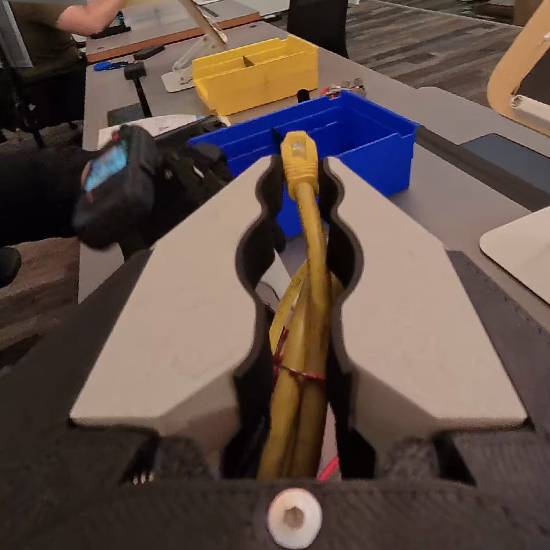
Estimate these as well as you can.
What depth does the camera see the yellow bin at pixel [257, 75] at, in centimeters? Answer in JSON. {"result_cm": 101.4}
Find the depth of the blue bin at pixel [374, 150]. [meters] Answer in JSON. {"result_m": 0.575}
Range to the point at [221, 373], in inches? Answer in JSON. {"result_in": 2.9}
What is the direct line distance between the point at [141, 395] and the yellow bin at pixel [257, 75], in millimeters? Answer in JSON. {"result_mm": 1066}
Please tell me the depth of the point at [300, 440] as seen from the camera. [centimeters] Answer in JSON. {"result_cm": 10.3}
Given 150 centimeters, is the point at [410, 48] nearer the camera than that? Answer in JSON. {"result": false}
